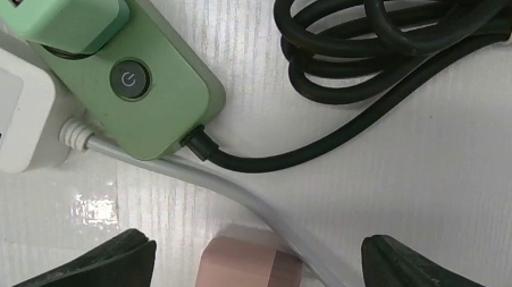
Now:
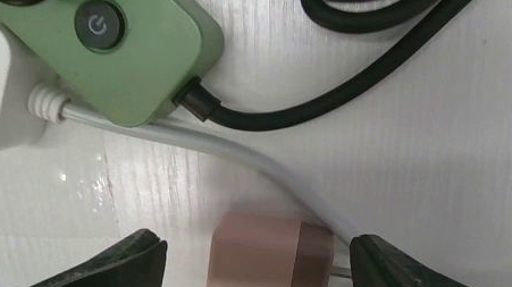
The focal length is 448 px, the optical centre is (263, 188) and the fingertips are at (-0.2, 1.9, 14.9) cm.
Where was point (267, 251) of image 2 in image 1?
[246, 272]
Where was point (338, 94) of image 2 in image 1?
[315, 148]
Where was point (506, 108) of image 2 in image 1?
[447, 170]
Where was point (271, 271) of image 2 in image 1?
out of view
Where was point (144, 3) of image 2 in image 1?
[167, 66]
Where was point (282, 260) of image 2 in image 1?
[257, 281]
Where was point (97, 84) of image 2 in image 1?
[121, 124]
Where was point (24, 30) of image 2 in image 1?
[68, 76]
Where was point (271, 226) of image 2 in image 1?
[251, 252]
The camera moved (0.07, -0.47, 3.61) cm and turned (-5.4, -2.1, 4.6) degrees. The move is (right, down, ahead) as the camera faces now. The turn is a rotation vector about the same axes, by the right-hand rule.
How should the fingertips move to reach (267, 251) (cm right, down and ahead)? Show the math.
Same point in image 1: (246, 272)
Lens distortion: small
With the camera's turn undone = (246, 272) rotated by (5.4, 2.1, -4.6) degrees = (268, 229)
Disparity in y = 229 − 251 = -22 px
Pixels from centre = 229 − 188 = 41 px
Depth = (focal length × move down − pixels from centre × move ahead) / disparity = (448 × (-0.47) − 41 × 3.61) / (-22) = (-210.56 − 148.01) / (-22) = -358.57 / (-22) = 16.3 cm
Right of the camera = (x − centre x) × depth / focal length = (267 − 263) × 16.3 / 448 = 0.1 cm
Down from the camera = (y − centre y) × depth / focal length = (251 − 188) × 16.3 / 448 = 2.3 cm
From the fingertips = (right, down, depth) − fingertips = (0.1, 2.3, 16.3) − (-0.2, 1.9, 14.9) = (0.3, 0.4, 1.4) cm
Between the fingers? maybe
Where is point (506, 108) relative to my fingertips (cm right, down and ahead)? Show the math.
Same point in image 1: (447, 170)
Lens distortion: small
With the camera's turn undone = (447, 170) rotated by (5.4, 2.1, -4.6) degrees = (465, 111)
Disparity in x = 465 − 506 = -41 px
Pixels from centre = 465 − 263 = 202 px
Depth = (focal length × move right − pixels from centre × move ahead) / disparity = (448 × 0.07 − 202 × 3.61) / (-41) = (31.36 − 729.22) / (-41) = -697.86 / (-41) = 17.0 cm
Right of the camera = (x − centre x) × depth / focal length = (506 − 263) × 17.0 / 448 = 9.2 cm
Down from the camera = (y − centre y) × depth / focal length = (108 − 188) × 17.0 / 448 = -3.0 cm
From the fingertips = (right, down, depth) − fingertips = (9.2, -3.0, 17.0) − (-0.2, 1.9, 14.9) = (9.4, -4.9, 2.1) cm
Between the fingers? no
